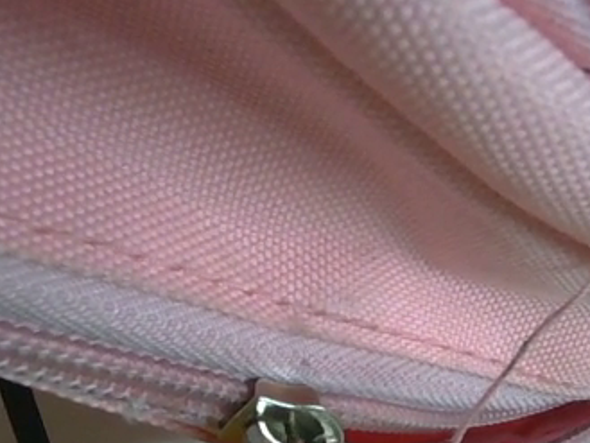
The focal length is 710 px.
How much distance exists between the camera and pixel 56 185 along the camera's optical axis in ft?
0.212

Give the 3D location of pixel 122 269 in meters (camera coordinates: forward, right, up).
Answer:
(0.066, -0.015, -0.004)

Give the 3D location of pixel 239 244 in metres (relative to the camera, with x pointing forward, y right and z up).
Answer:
(0.069, -0.005, -0.002)

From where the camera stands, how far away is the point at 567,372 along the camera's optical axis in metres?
0.080

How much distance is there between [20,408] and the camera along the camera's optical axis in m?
0.103

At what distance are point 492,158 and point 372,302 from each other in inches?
0.84

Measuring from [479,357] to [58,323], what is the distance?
4.3 centimetres

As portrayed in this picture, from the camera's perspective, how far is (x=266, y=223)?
0.069 m

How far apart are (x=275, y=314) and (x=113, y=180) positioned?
0.063ft

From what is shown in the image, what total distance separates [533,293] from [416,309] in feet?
0.043

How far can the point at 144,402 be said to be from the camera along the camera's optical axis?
0.235ft

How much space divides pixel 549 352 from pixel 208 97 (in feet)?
0.154

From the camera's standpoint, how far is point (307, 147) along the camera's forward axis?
68 millimetres

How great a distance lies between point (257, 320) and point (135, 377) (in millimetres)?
13

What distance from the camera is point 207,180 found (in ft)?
0.223

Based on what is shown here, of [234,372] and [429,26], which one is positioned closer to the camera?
[429,26]

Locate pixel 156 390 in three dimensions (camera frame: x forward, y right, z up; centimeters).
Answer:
(7.1, -1.3, -1.7)

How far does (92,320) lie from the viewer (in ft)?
0.220

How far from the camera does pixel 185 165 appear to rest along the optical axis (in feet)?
0.221

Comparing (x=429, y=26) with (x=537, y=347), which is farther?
(x=537, y=347)
